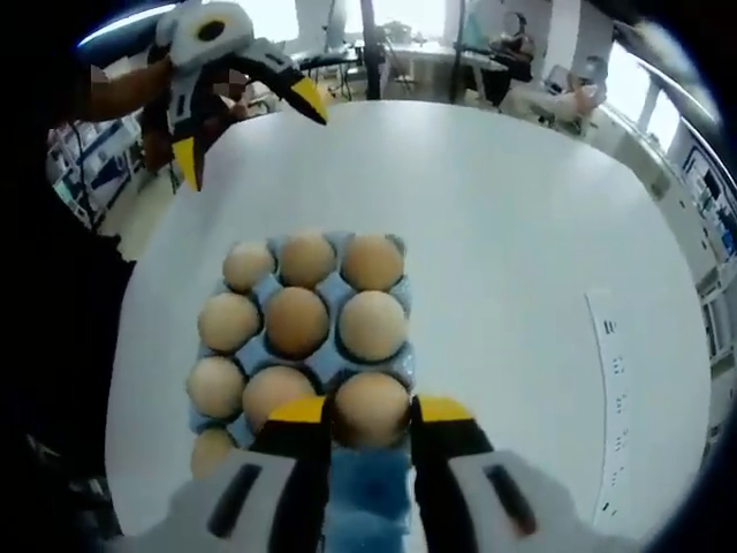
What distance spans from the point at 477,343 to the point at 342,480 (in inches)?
5.03

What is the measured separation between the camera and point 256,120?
1.298ft

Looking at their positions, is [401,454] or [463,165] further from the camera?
[463,165]

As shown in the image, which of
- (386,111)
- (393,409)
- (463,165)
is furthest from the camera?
(386,111)

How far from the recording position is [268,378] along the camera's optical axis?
10.7 centimetres

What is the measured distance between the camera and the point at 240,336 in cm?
13.0

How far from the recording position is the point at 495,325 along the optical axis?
0.547ft

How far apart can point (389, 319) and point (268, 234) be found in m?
0.16

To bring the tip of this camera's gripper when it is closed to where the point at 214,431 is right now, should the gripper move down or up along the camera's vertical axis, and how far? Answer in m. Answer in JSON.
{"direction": "down", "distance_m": 0.034}

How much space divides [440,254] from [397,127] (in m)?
0.25

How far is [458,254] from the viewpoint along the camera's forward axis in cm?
19.9

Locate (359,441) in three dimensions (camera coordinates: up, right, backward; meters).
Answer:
(-0.074, -0.006, -0.096)

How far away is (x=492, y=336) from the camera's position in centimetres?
16.2

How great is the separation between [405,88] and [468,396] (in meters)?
3.21

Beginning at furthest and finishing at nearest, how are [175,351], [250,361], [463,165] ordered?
[463,165], [175,351], [250,361]

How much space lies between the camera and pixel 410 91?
217.1 centimetres

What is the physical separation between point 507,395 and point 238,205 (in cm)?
32.1

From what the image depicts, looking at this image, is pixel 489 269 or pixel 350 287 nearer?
pixel 350 287

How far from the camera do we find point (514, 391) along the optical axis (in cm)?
14.1

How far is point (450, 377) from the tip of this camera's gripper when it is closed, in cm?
4.9

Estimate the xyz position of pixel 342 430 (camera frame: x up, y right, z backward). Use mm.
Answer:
(-70, -14, -100)

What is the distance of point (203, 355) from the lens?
0.13 m

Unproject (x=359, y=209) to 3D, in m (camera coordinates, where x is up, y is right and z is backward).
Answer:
(0.073, -0.011, -0.227)

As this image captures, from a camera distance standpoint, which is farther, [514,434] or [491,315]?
[491,315]

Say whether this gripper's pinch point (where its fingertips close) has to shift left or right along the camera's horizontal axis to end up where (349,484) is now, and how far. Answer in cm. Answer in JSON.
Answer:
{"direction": "left", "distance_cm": 2.3}

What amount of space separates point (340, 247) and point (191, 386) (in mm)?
135

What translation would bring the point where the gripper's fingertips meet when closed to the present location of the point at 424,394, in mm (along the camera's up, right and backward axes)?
(-17, 23, -17)
